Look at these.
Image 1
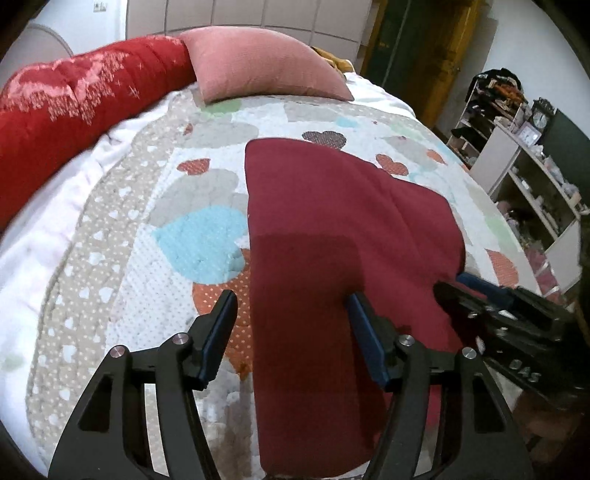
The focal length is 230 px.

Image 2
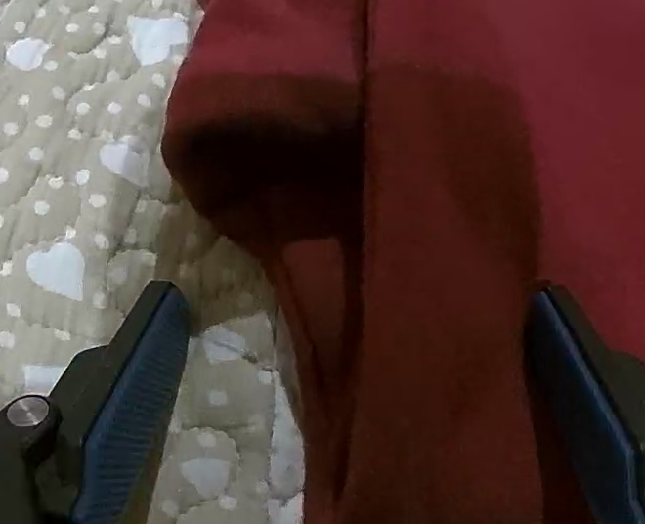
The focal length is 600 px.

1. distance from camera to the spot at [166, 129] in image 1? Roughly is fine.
307mm.
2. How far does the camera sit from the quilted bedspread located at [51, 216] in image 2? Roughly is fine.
123mm.
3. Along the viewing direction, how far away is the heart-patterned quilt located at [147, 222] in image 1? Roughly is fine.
199mm.
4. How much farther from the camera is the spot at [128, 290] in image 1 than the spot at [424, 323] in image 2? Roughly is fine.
50mm.
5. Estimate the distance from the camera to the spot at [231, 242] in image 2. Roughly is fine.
134mm.
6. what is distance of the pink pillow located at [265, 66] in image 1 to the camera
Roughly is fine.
373mm.
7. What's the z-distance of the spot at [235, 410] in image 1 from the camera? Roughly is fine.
116mm.
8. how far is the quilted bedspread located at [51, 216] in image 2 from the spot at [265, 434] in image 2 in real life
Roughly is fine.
65mm.
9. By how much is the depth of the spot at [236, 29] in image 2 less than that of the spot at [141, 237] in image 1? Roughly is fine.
66mm.
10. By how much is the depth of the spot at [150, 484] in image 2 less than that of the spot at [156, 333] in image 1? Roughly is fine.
28mm.
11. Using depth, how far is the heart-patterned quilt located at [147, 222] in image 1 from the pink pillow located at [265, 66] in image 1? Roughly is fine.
399mm.
